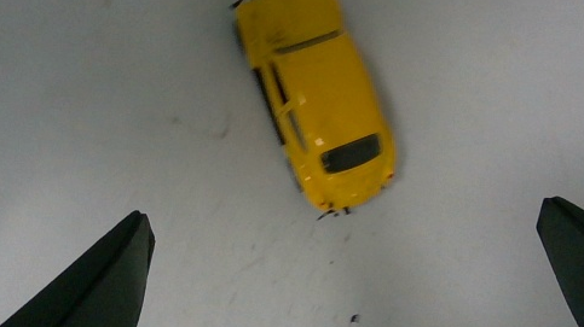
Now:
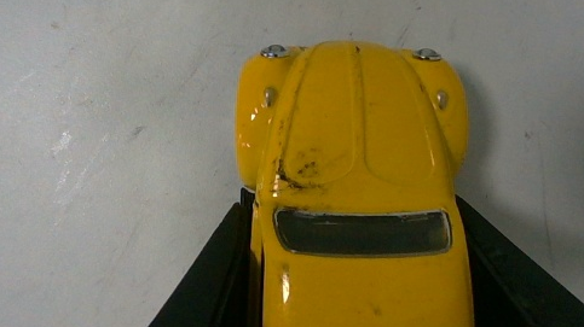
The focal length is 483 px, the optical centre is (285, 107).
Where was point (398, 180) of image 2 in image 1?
out of view
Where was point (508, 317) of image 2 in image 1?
on the gripper
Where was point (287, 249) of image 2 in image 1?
out of view
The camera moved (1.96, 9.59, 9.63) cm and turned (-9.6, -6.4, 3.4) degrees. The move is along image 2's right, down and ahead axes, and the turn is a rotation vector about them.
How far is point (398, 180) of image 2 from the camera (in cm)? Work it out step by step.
Match in image 1: out of view, so can't triangulate
Depth ~ 8.4 cm
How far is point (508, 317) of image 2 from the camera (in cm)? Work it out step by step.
Match in image 1: it moves with the camera, so can't triangulate
Depth ~ 7.1 cm
